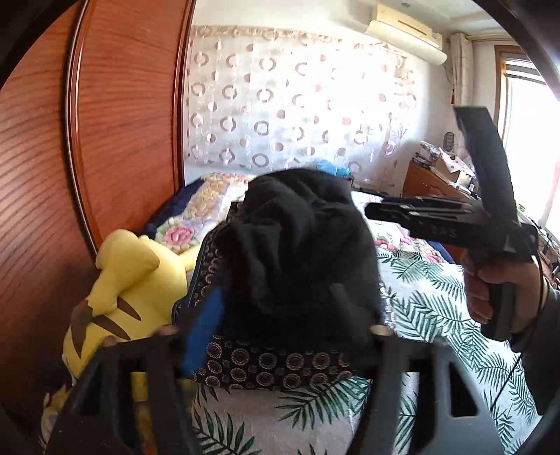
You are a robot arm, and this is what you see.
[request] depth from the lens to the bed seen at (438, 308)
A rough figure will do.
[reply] Roughly 26cm
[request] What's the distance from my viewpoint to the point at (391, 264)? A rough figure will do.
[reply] Roughly 35cm
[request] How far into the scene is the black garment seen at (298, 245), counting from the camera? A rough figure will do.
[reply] Roughly 18cm
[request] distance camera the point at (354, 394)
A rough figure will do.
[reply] Roughly 17cm
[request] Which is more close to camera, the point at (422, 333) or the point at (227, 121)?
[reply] The point at (422, 333)
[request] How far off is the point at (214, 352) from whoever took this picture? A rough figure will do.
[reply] Roughly 16cm
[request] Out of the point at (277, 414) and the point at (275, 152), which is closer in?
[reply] The point at (277, 414)
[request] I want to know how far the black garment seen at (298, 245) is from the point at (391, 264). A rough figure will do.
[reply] Roughly 25cm
